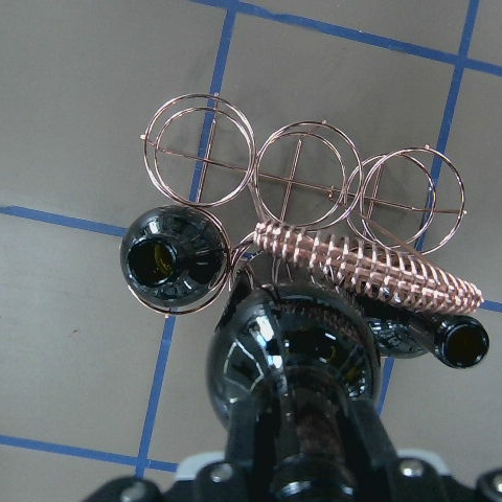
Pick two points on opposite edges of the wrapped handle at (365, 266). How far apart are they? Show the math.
Real size ≈ 9.5 cm
Endpoints: (253, 232), (482, 303)
Apparent size = √((482 − 253)² + (303 − 232)²) = 240 px
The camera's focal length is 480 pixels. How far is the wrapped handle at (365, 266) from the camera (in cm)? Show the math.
Distance from the camera = focal length × real size / apparent size = 480 × 9.5 / 240 = 19.0 cm
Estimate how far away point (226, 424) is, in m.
0.190
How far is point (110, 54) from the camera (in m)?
0.466
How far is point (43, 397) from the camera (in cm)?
50.1
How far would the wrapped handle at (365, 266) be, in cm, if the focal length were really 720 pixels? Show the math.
Distance from the camera = focal length × real size / apparent size = 720 × 9.5 / 240 = 28.5 cm
